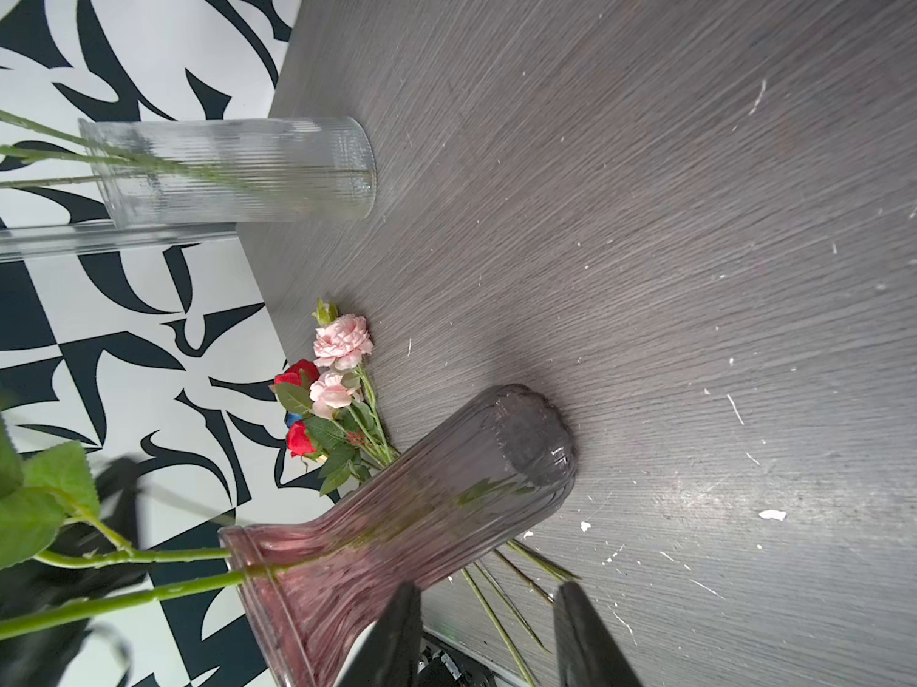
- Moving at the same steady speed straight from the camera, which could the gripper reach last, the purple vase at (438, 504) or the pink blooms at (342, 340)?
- the pink blooms
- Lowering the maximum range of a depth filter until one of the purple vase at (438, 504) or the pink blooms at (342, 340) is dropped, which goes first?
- the pink blooms
